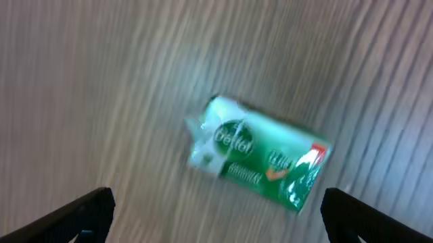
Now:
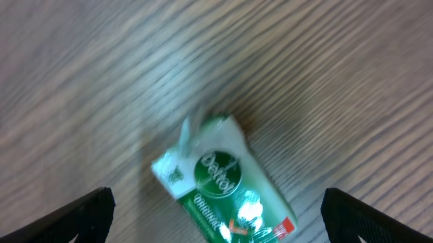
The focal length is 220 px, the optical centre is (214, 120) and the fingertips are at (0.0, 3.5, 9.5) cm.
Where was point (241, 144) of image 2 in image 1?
[237, 109]
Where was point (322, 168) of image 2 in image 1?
[328, 88]
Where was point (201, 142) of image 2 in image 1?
[207, 125]
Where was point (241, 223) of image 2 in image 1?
[277, 166]
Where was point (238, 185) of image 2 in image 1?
[253, 141]
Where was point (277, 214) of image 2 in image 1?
[303, 145]
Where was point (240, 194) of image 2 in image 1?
[260, 146]
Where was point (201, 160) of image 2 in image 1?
[214, 138]
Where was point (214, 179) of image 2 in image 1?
[233, 147]
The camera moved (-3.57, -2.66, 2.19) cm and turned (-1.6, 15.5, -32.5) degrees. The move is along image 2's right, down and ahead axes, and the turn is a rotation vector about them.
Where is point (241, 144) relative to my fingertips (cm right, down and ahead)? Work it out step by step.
Match in image 1: (237, 109)
Lens distortion: small
With the camera's turn undone = (237, 109) rotated by (1.6, -15.5, 32.5) degrees = (184, 101)
Disparity in x = 184 − 241 = -57 px
Pixels from centre = 184 − 214 = -30 px
Depth = (focal length × move right − pixels from centre × move ahead) / disparity = (220 × (-3.57) − (-30) × 2.19) / (-57) = (-785.4 − (-65.7)) / (-57) = -719.7 / (-57) = 12.6 cm
Right of the camera = (x − centre x) × depth / focal length = (241 − 214) × 12.6 / 220 = 1.5 cm
Down from the camera = (y − centre y) × depth / focal length = (144 − 120) × 12.6 / 220 = 1.4 cm
From the fingertips = (right, down, depth) − fingertips = (1.5, 1.4, 12.6) − (0.0, 3.5, 9.5) = (1.5, -2.1, 3.1) cm
Between the fingers? no
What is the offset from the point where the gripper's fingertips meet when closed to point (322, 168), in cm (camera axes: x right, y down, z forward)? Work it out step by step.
Match in image 1: (328, 88)
Lens distortion: small
With the camera's turn undone = (328, 88) rotated by (1.6, -15.5, 32.5) degrees = (264, 130)
Disparity in x = 264 − 322 = -58 px
Pixels from centre = 264 − 214 = 50 px
Depth = (focal length × move right − pixels from centre × move ahead) / disparity = (220 × (-3.57) − 50 × 2.19) / (-58) = (-785.4 − 109.5) / (-58) = -894.9 / (-58) = 15.4 cm
Right of the camera = (x − centre x) × depth / focal length = (322 − 214) × 15.4 / 220 = 7.6 cm
Down from the camera = (y − centre y) × depth / focal length = (168 − 120) × 15.4 / 220 = 3.4 cm
From the fingertips = (right, down, depth) − fingertips = (7.6, 3.4, 15.4) − (0.0, 3.5, 9.5) = (7.6, -0.1, 5.9) cm
Between the fingers? no
